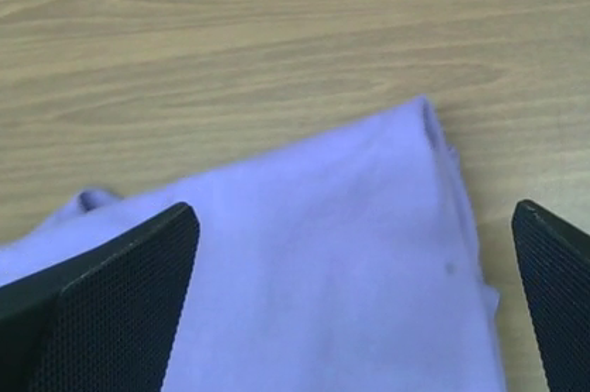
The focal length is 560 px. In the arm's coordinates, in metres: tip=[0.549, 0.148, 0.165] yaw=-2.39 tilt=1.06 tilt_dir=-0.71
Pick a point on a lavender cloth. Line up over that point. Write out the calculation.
Lavender cloth: pixel (336, 346)
Where the gripper would land: (413, 227)
Error right in the image ≈ -0.043 m
Error up in the image ≈ -0.060 m
Image right, in the arm's axes = (cos(yaw), sin(yaw)) = (cos(-2.39), sin(-2.39)) = (-0.731, -0.683)
Image up, in the arm's axes = (-sin(yaw), cos(yaw)) = (0.683, -0.731)
Move = error right × image right + error up × image up = -0.043 × (-0.731, -0.683) + (-0.060) × (0.683, -0.731) = (-0.010, 0.073) m
Goal = tip + move = (0.549, 0.148) + (-0.010, 0.073) = (0.539, 0.221) m
Distance to move = √((-0.010)² + 0.073²) = 0.074 m
Lined up to begin with (within 0.02 m)? 0.074 ≥ 0.02, so no
